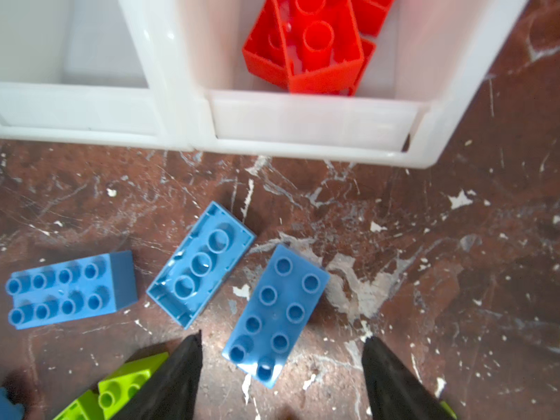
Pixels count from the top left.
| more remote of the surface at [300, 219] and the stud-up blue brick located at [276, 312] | The surface at [300, 219] |
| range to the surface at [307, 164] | 14.8 cm |
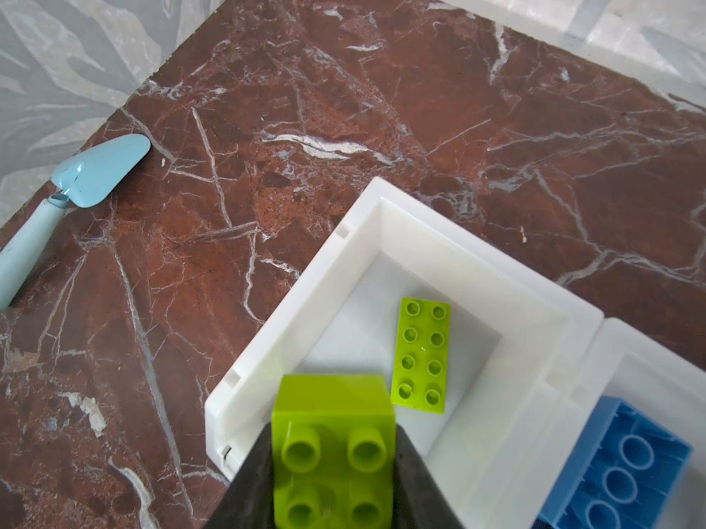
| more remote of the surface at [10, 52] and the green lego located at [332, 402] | The surface at [10, 52] |
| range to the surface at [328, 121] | 27.6 cm |
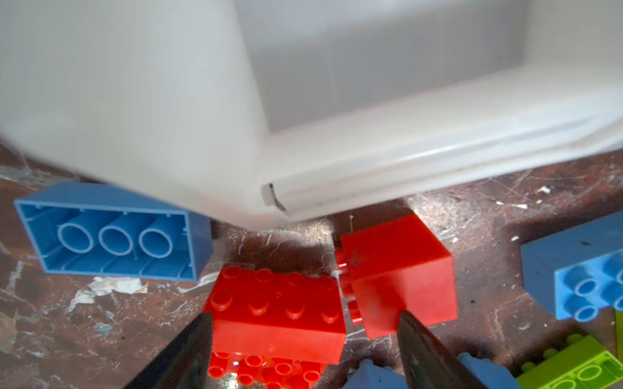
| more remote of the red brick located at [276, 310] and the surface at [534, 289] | The surface at [534, 289] |
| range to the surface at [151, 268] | 9.7 cm |
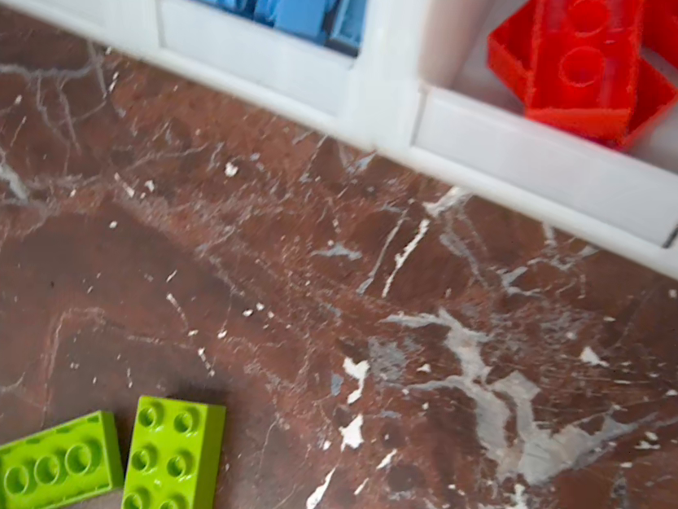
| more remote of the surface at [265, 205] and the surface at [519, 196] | The surface at [265, 205] |
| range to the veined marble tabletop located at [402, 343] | 22.4 cm |
